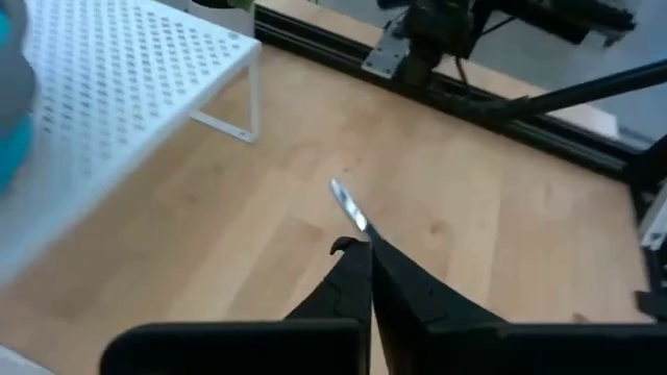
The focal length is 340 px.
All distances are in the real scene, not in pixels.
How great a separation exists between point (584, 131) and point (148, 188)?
0.633 metres

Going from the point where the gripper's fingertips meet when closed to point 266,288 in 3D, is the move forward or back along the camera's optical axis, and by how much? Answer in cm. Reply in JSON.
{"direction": "forward", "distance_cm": 21.6}

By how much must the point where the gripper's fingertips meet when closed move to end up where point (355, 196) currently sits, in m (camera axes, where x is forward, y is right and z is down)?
(0.300, 0.014, -0.013)

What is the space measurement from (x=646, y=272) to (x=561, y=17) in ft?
1.847

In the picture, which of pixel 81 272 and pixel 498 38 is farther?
pixel 498 38

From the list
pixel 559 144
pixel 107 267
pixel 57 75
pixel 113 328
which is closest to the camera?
pixel 57 75

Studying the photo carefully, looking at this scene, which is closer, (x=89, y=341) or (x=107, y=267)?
(x=89, y=341)

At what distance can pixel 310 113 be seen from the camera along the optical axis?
486 mm

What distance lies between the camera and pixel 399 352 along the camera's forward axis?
0.241 feet

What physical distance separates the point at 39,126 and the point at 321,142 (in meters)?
0.293

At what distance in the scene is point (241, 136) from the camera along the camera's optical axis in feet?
1.423

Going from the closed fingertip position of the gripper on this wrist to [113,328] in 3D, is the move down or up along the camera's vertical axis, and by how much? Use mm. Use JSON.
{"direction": "down", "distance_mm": 98}

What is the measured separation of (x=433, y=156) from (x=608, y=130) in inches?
13.41

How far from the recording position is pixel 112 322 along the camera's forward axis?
0.937 feet

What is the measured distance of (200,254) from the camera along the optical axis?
33.5 cm

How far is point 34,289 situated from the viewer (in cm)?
29.1

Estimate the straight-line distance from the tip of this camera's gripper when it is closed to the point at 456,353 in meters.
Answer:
0.064

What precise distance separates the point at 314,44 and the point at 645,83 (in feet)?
1.504

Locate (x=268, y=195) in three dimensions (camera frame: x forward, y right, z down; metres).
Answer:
(0.390, -0.078, 0.005)

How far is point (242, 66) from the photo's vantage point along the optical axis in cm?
31.9

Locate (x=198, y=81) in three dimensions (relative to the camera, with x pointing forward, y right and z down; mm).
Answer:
(280, -115, -91)

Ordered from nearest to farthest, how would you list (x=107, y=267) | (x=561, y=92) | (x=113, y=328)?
1. (x=113, y=328)
2. (x=107, y=267)
3. (x=561, y=92)

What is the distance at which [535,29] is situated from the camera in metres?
0.780

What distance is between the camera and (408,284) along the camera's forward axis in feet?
0.239

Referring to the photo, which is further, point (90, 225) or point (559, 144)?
point (559, 144)

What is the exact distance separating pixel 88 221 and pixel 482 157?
0.491 m

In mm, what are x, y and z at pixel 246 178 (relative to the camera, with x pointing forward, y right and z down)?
(400, -106, -15)
